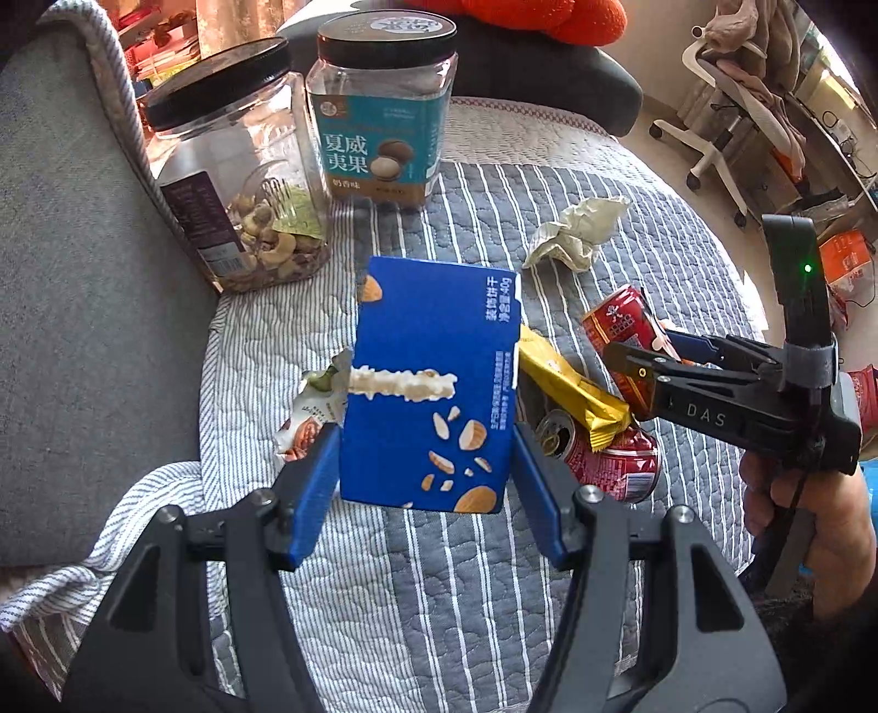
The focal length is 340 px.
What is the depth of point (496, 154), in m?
0.313
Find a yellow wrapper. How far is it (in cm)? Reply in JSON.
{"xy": [604, 414], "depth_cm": 17.6}
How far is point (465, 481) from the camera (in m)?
0.107
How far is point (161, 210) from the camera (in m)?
0.138
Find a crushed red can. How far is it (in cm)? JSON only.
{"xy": [626, 469], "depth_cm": 17.9}
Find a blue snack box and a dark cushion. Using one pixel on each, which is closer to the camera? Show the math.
Blue snack box: at (434, 372), depth ~ 11.4 cm
Dark cushion: at (532, 68), depth ~ 32.0 cm
Depths: 11.4 < 32.0
Answer: blue snack box
